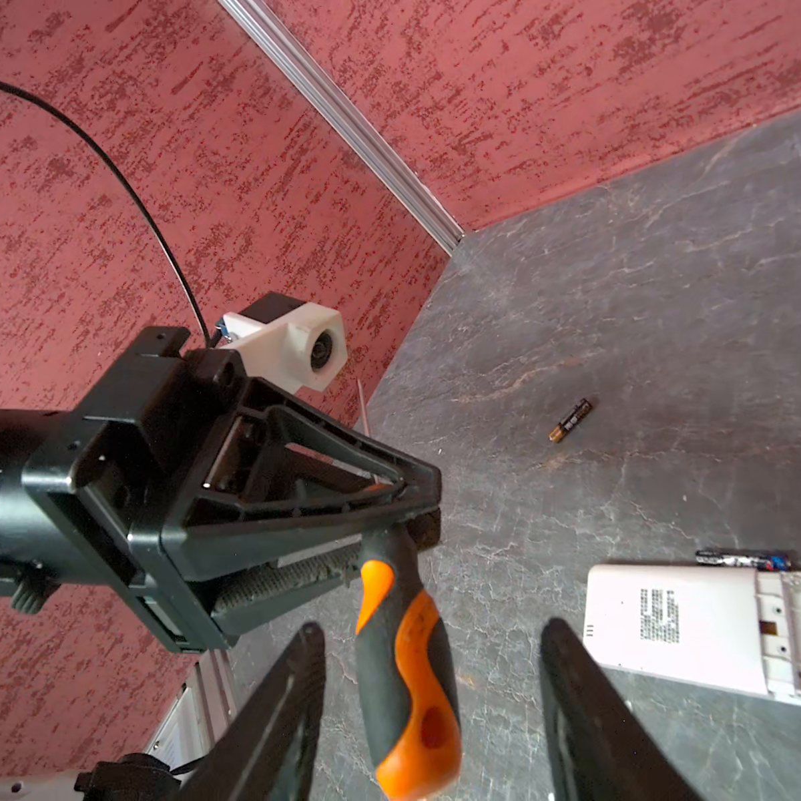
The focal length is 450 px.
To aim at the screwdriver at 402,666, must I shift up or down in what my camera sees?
Down.
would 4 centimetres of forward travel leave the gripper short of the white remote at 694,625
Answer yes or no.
Yes.
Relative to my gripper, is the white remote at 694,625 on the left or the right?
Right.
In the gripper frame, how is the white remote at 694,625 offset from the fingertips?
Right 14.2 centimetres, down 12.0 centimetres and forward 9.4 centimetres.
